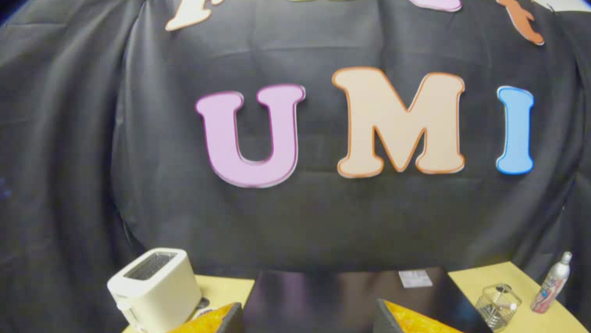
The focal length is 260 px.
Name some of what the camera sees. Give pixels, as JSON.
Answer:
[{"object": "small bottle", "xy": [552, 282]}]

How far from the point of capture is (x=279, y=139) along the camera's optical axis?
0.66m

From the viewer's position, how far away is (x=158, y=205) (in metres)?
0.72

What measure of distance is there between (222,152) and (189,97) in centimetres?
22.3

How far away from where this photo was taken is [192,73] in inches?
26.64

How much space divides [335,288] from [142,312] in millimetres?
370

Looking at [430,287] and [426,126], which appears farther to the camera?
[426,126]

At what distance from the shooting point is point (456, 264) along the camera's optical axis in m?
0.62

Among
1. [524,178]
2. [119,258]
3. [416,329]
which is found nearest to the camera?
[416,329]

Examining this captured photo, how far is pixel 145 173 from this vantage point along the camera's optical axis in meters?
0.71

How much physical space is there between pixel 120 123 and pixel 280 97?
55.1 cm

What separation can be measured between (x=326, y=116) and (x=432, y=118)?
27.7cm

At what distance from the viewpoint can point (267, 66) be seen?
2.112 feet

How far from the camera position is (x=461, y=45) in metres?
0.56

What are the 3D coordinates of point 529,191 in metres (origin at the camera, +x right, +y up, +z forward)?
(0.746, -0.050, 0.561)

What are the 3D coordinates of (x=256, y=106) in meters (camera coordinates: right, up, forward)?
(-0.104, 0.184, 0.660)

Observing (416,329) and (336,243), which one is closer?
(416,329)

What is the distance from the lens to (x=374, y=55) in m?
0.60
